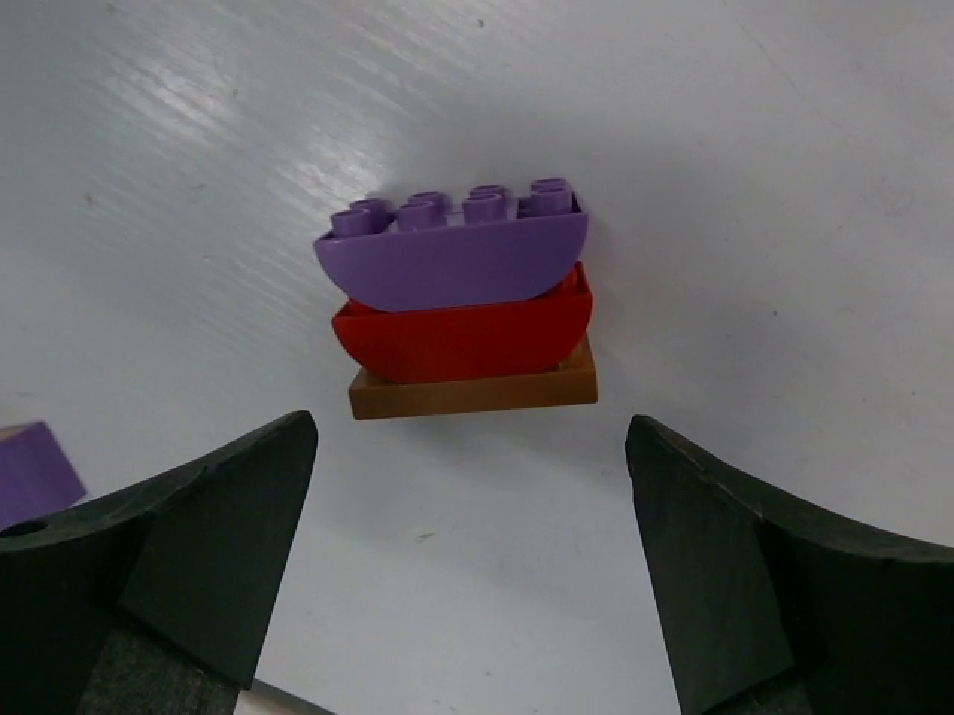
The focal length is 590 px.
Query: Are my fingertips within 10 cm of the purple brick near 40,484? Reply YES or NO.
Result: NO
